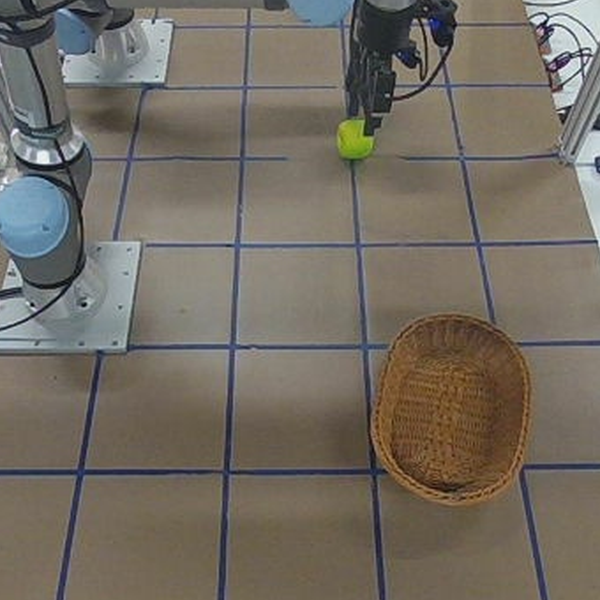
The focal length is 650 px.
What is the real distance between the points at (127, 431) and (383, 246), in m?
0.61
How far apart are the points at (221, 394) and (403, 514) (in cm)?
36.8
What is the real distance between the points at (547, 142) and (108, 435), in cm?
111.8
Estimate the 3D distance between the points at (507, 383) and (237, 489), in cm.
48.3
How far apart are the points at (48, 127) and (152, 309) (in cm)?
35.3
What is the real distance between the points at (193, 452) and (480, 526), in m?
0.48
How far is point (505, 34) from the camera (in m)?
1.64
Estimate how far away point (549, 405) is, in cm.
111.8
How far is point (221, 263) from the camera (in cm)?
127.4
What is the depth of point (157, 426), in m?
1.11
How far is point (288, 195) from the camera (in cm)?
136.7
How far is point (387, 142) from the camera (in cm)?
145.0
